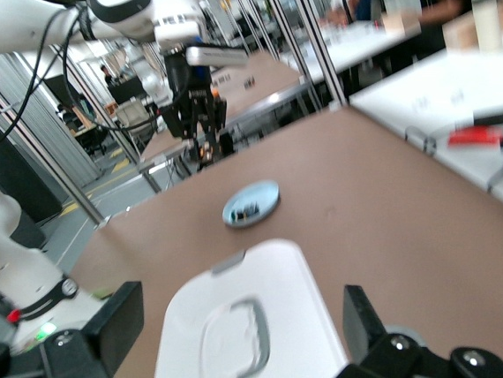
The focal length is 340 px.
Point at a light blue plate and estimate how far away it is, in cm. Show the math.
Position in the image: (250, 205)
Opposite edges: (224, 220), (279, 189)
Size in the image = sqrt((279 - 224)^2 + (220 - 189)^2) = 63 px
True size ≈ 18.4 cm
Distance = focal length * true size / size in the image = 340 * 18.4 / 63 = 99.3 cm
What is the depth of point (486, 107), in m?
0.920
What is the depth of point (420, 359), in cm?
9.9
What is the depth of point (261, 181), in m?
1.138
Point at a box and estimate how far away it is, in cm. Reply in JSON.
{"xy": [239, 334], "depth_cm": 42.2}
